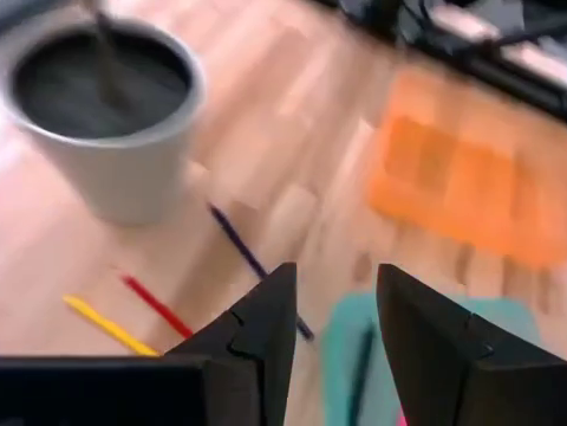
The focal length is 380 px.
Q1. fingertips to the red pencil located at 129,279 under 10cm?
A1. no

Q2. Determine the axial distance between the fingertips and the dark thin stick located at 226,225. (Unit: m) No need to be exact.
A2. 0.26m

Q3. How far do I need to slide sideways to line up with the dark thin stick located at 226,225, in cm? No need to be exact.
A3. 9cm left

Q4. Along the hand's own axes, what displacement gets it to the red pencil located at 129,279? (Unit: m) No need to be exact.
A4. 0.17m left; 0.11m down; 0.20m forward

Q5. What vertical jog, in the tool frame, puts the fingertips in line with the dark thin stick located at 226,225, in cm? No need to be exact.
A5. 9cm down

